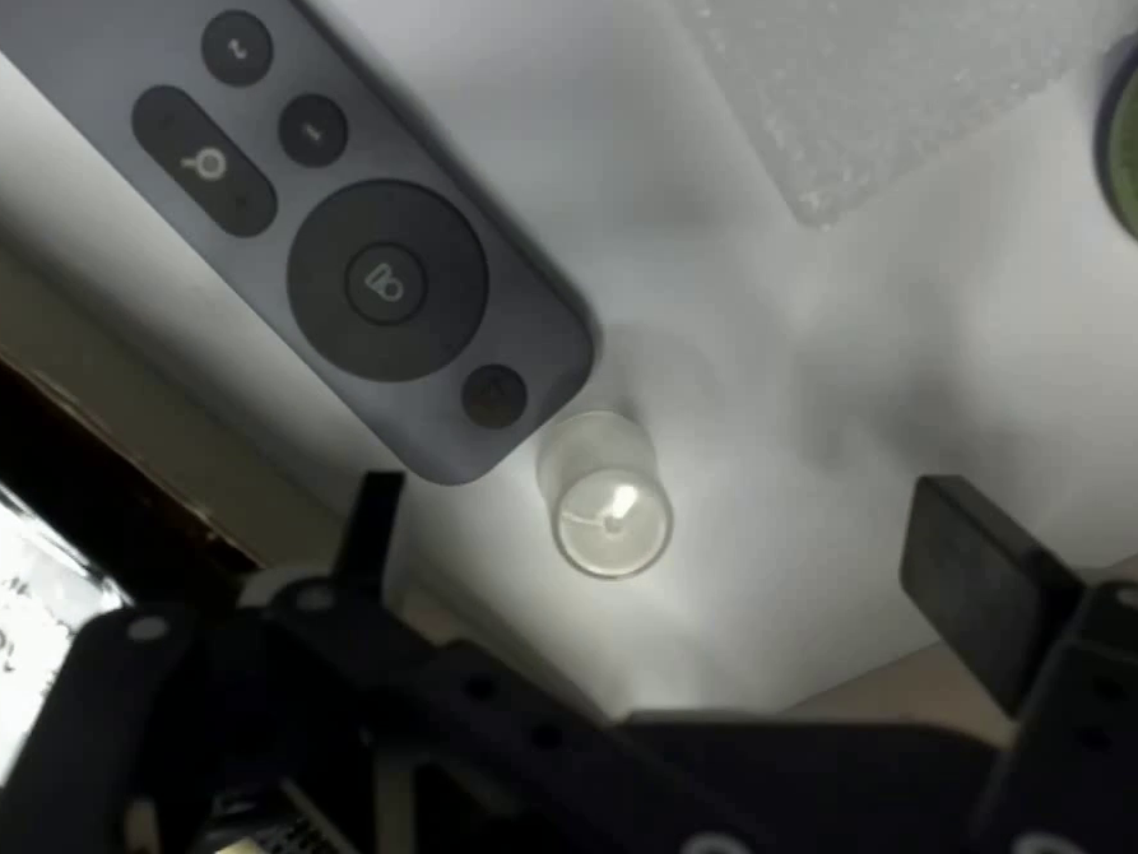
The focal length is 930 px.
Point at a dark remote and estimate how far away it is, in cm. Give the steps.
Pixel: (161, 36)
Endpoints: (186, 239), (362, 69)
Span in the image = sqrt((362 - 186)^2 + (239 - 69)^2) = 245 px
Real span: about 4.6 cm
Distance = focal length * real span / span in the image = 930 * 4.6 / 245 = 17.5 cm
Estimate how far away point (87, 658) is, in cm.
10.2
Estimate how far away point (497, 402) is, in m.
0.186
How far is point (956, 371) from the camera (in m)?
0.188
